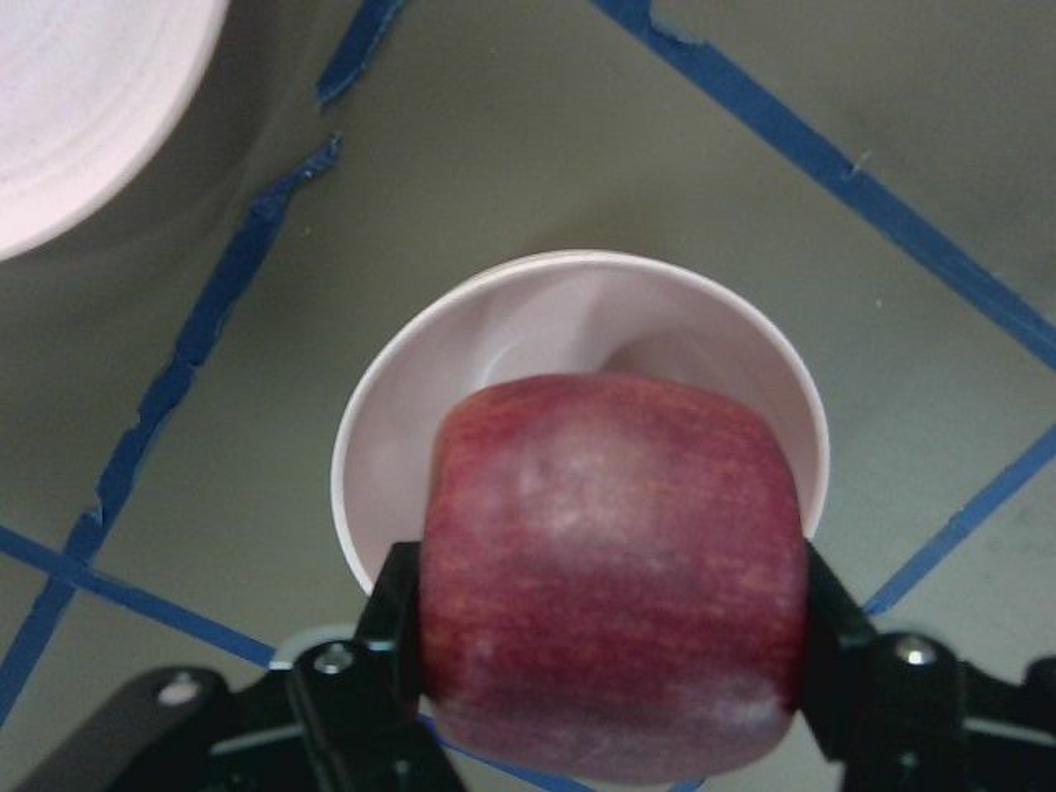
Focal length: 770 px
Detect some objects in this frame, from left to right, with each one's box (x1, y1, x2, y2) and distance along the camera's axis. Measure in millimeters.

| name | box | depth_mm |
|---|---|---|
| white plate | [0, 0, 229, 261] | 188 |
| blue tape | [0, 526, 274, 714] | 252 |
| blue tape | [0, 579, 74, 728] | 265 |
| blue tape | [64, 135, 340, 561] | 213 |
| blue tape | [315, 0, 404, 106] | 191 |
| blue tape | [592, 0, 1056, 370] | 199 |
| blue tape | [863, 424, 1056, 615] | 254 |

